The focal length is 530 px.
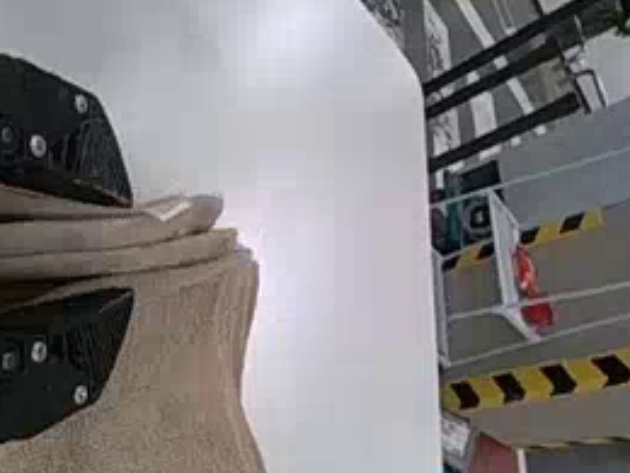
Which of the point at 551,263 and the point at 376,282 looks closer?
the point at 376,282

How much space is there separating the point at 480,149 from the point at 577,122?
675 millimetres

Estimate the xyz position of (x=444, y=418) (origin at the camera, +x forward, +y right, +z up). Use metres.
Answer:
(1.979, 0.490, -0.689)

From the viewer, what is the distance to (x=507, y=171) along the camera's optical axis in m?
2.550

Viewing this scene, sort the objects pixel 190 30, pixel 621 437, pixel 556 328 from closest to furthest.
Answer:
pixel 190 30
pixel 556 328
pixel 621 437

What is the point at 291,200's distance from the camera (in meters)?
0.435

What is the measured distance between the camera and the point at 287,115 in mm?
475

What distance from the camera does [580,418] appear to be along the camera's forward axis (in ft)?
7.109

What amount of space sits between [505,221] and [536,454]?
1.710 metres

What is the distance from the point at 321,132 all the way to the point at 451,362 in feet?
6.184

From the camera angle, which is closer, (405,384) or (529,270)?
(405,384)

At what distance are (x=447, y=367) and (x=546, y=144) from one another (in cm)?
115.4

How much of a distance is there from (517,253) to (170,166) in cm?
188.0

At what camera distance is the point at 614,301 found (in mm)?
1915

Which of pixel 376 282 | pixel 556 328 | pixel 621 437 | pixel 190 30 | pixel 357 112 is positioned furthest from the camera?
pixel 621 437

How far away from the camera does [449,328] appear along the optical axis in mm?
2267

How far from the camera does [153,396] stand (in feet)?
0.829

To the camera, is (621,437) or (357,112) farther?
(621,437)

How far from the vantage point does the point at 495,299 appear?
7.342 feet

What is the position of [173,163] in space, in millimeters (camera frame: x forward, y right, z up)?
(348, -94, 48)

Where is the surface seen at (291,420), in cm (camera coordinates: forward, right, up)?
(34.8, -1.5, -12.3)

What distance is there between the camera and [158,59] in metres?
0.370

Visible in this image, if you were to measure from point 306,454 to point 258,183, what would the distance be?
200 millimetres
